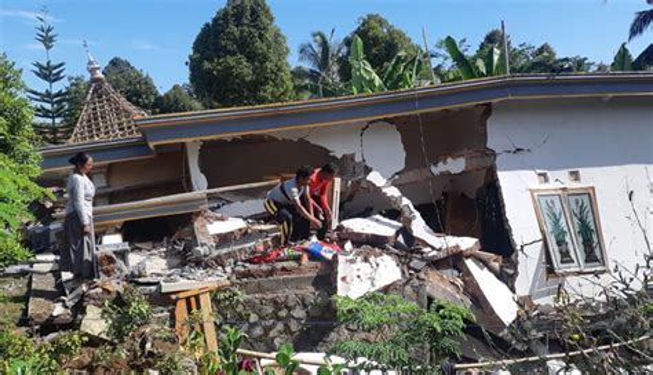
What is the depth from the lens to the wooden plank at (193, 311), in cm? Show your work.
Opposite edges: (192, 296), (194, 325)
True span across the view ≈ 31.1 cm
Span in pixels = √((194 − 192)² + (325 − 296)²) = 29 px
Focal length ≈ 650 px
Distance = focal length × true span / span in pixels = 650 × 31.1 / 29 = 697.1 cm
